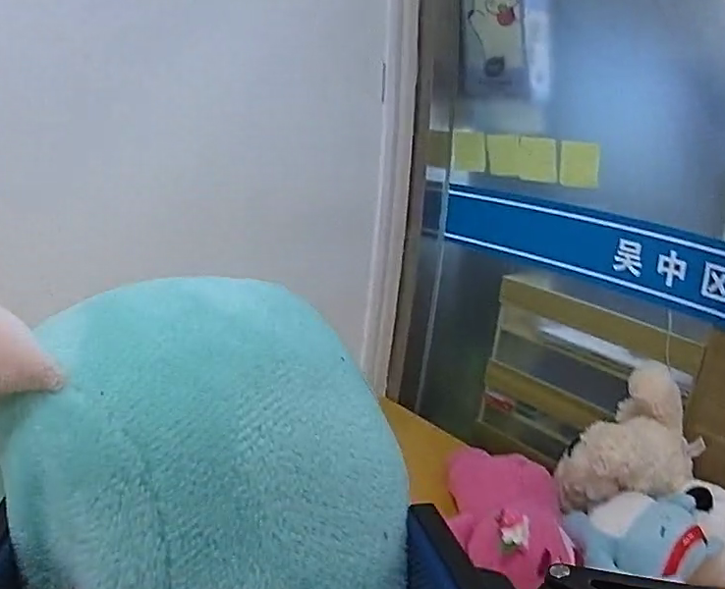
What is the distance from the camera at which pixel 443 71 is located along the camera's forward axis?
1110 millimetres

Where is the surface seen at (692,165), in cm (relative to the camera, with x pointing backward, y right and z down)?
(-78.3, 49.2, -19.1)

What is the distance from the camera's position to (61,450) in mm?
87

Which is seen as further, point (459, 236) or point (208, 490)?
point (459, 236)

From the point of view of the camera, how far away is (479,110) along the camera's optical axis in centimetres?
108.2

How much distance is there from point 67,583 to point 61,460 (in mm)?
21

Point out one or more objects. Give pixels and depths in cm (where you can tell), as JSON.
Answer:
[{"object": "pink plush", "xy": [498, 508], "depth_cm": 67.4}, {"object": "big plush pig", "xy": [195, 500], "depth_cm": 8.8}, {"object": "glass door", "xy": [655, 56]}]

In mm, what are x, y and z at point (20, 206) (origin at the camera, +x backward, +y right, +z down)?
(-718, -453, -128)

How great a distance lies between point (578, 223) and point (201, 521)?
952mm

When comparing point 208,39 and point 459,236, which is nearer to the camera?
point 208,39

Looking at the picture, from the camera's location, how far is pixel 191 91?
33.13 inches

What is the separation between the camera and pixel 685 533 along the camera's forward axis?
0.603 m

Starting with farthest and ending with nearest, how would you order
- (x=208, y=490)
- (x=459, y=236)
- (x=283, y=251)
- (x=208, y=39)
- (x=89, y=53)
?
(x=459, y=236)
(x=283, y=251)
(x=208, y=39)
(x=89, y=53)
(x=208, y=490)

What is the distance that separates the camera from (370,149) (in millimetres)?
1081

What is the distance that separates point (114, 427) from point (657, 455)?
0.788 meters

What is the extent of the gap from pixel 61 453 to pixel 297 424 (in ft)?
0.131

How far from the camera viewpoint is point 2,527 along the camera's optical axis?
0.086m

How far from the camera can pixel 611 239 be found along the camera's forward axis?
35.43 inches
